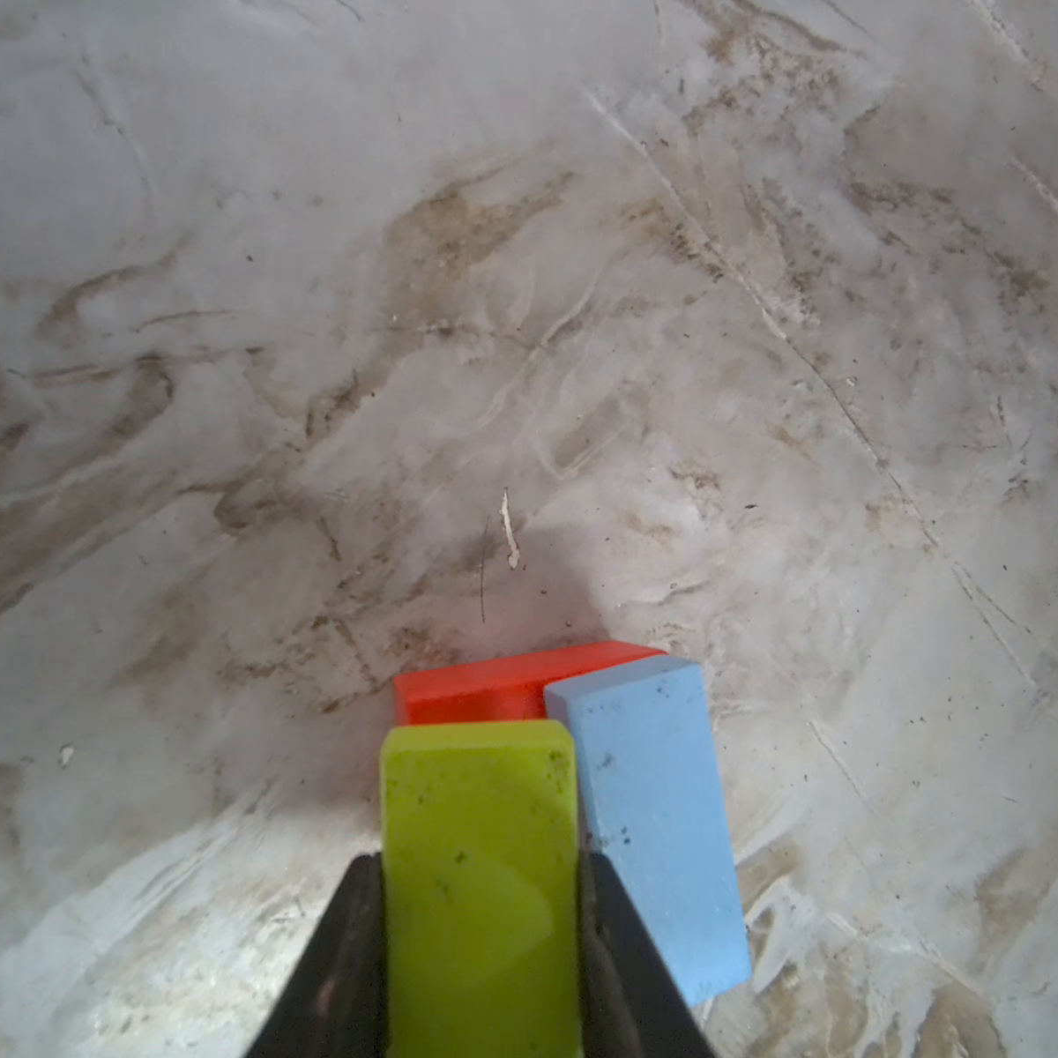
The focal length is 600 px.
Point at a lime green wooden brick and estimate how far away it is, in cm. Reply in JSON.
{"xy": [479, 784], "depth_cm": 9.0}
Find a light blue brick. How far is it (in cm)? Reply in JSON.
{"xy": [632, 711], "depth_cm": 11.4}
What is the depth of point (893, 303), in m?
0.192
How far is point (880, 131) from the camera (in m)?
0.194
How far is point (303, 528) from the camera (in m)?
0.144
